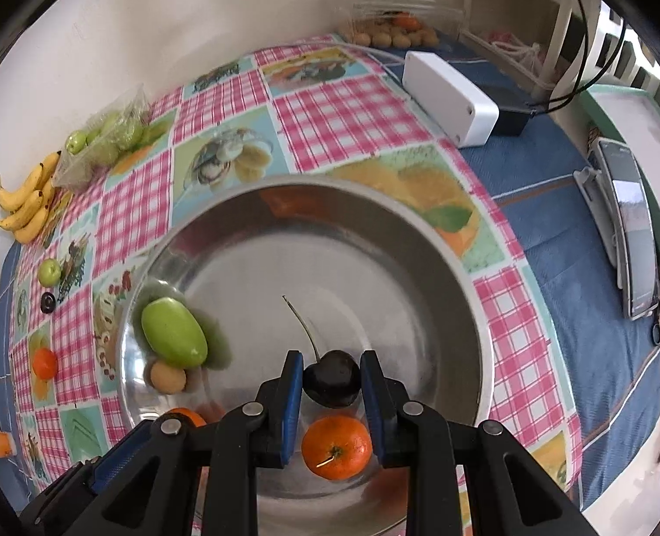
Operator: Which is the far one, the stem seen at (303,325) or the steel bowl seen at (461,305)?
(a) the stem
(b) the steel bowl
Robot: (a) the stem
Operator: Which is the far one, the spot at (529,389) or the spot at (127,128)?
(a) the spot at (127,128)
(b) the spot at (529,389)
Robot: (a) the spot at (127,128)
Operator: Which is the far one, the spot at (151,358) or the spot at (297,469)?
(a) the spot at (151,358)
(b) the spot at (297,469)
Robot: (a) the spot at (151,358)
Operator: Guess how far the small tan fruit seen at (167,377) is from the lens.
(a) 6 in
(b) 11 in
(c) 21 in
(d) 3 in
Robot: (a) 6 in
Operator: 9 in: is the green mango seen at (174,333) farther than that from the camera?
(a) Yes
(b) No
Robot: (b) No
